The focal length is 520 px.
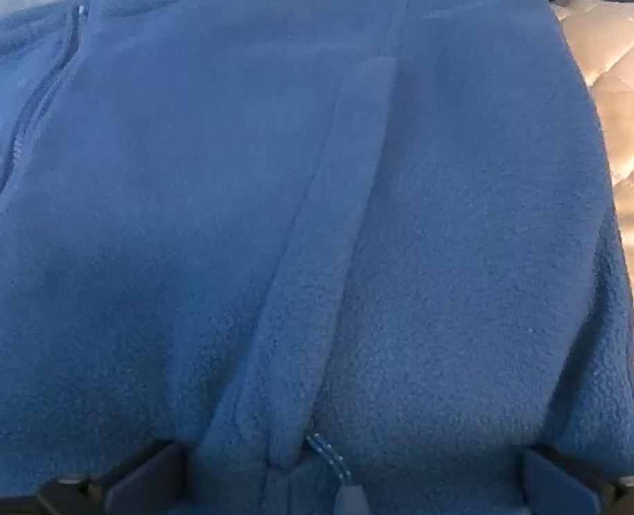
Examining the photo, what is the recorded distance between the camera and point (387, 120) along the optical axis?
0.170 metres

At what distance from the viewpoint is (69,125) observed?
21.8 cm

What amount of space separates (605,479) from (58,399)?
141 millimetres

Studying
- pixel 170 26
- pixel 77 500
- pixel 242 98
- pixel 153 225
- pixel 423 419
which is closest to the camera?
pixel 77 500

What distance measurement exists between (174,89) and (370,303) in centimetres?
14.6

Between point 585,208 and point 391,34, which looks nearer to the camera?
point 585,208

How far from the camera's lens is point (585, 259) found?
0.432 ft

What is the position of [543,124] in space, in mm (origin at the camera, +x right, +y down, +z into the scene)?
(76, -48, 162)

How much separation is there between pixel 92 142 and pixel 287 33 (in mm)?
102

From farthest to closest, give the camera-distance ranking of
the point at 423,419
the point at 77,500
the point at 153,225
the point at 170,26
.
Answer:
the point at 170,26 → the point at 153,225 → the point at 423,419 → the point at 77,500

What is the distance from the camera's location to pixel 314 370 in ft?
0.402

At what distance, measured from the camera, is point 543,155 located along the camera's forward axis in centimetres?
15.3

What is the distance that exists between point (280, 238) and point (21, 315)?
89 millimetres

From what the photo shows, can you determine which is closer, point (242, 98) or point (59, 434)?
point (59, 434)

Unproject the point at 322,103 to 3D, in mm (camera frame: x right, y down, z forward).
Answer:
(1, -57, 185)

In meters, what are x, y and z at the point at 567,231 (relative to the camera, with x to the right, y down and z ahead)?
(0.071, -0.009, 0.136)

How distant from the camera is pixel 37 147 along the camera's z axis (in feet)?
0.698

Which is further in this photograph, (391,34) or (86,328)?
(391,34)

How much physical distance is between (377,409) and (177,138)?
0.450ft

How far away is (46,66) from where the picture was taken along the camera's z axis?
251mm

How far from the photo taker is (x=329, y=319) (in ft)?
0.420

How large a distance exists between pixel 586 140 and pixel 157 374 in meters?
0.152

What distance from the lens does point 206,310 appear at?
143mm
